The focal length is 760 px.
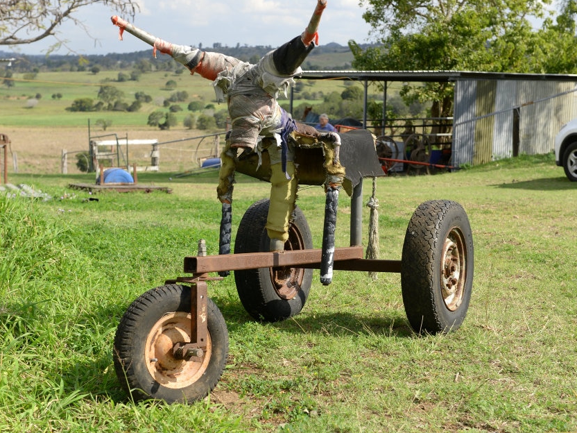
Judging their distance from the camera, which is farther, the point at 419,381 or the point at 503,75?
the point at 503,75

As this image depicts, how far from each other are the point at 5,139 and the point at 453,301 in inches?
521

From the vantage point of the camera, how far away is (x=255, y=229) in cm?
528

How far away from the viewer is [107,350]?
4.48 meters

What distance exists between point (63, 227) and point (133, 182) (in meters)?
9.33

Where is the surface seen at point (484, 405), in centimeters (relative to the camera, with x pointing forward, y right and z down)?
(391, 100, 97)

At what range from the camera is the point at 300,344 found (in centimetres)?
498

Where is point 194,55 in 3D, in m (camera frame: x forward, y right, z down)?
(4.37, -0.54, -0.93)

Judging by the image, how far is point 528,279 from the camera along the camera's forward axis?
6842 millimetres

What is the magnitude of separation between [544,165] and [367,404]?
15542mm

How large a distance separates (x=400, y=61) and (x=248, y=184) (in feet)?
47.2

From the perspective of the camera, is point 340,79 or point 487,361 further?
point 340,79

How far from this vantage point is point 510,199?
11.7 metres

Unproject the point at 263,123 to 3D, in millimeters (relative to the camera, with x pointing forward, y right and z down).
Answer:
(4507, -147, -551)

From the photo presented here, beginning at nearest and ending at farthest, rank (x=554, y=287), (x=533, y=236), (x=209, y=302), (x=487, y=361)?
1. (x=209, y=302)
2. (x=487, y=361)
3. (x=554, y=287)
4. (x=533, y=236)

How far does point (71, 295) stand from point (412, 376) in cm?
265

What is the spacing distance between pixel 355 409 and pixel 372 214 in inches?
122

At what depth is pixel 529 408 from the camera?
12.7 ft

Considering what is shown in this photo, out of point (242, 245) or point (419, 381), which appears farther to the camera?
point (242, 245)

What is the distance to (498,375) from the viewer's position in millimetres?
4381

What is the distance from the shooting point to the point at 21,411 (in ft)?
12.6

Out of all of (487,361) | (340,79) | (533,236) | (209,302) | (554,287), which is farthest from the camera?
(340,79)

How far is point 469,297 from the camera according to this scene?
537 centimetres
